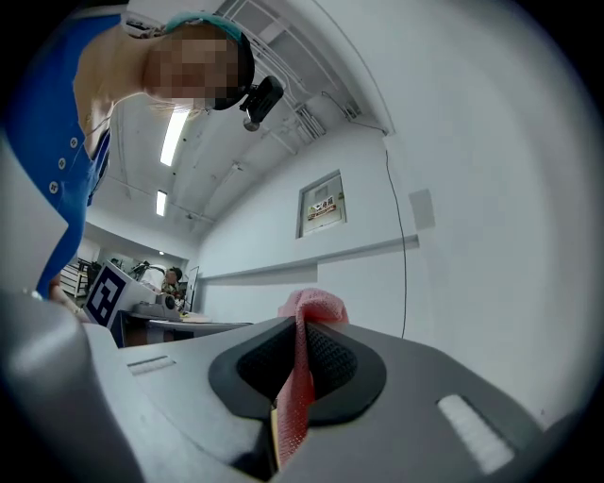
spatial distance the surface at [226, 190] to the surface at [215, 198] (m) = 0.47
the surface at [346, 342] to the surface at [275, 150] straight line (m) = 2.34
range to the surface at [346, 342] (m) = 0.07
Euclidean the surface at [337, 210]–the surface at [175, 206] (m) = 4.46
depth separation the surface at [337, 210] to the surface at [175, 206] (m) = 2.12
